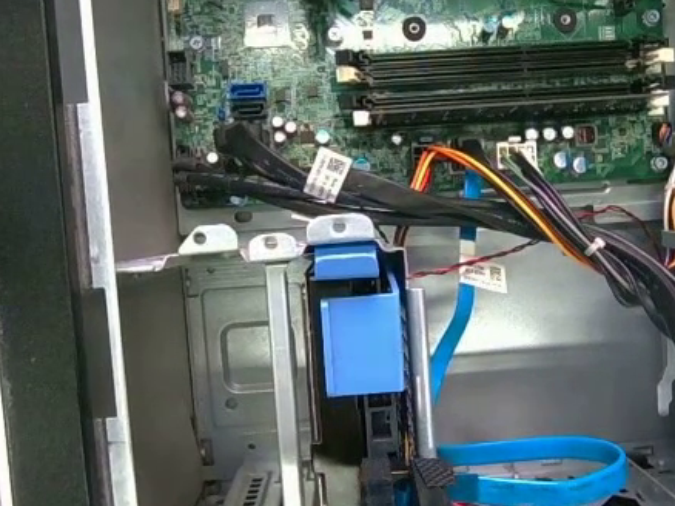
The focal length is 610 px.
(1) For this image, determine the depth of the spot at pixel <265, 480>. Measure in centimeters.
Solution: approximately 29.7 cm
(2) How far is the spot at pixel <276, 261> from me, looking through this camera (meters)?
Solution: approximately 0.161 m
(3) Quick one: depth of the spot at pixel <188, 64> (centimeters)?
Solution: approximately 29.4 cm
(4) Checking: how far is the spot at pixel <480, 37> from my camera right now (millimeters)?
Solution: approximately 297 mm
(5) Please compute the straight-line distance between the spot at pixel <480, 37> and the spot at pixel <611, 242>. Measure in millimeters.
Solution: approximately 121 mm
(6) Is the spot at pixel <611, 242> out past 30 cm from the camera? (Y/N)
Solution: N
